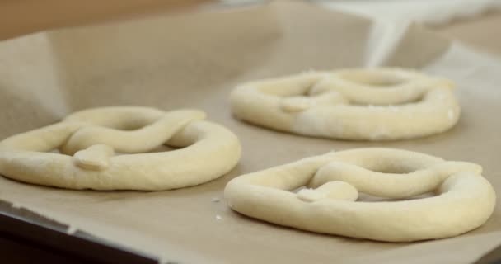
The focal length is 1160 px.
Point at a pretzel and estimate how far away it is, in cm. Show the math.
Position in the image: (367, 178)
Opposite edges: (224, 193), (493, 198)
Apparent size = √((493 − 224)² + (198 − 193)²) = 269 px
Physical size ≈ 13.5 cm
Distance = focal length × physical size / apparent size = 1160 × 13.5 / 269 = 58.2 cm
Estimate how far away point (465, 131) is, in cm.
74.7
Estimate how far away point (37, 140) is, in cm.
65.9
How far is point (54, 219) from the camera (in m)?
0.557
